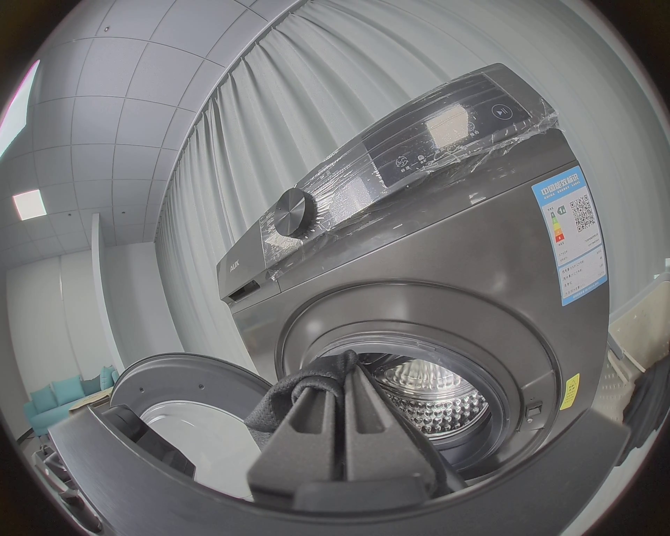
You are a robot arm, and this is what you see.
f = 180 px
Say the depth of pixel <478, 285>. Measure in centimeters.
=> 13.6 cm
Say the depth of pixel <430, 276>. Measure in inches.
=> 6.2 in
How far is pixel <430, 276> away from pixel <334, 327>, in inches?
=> 5.6 in
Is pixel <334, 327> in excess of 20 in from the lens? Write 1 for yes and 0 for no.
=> 0
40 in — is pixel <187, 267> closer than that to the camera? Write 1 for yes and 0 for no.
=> 0
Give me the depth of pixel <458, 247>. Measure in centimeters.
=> 13.9 cm
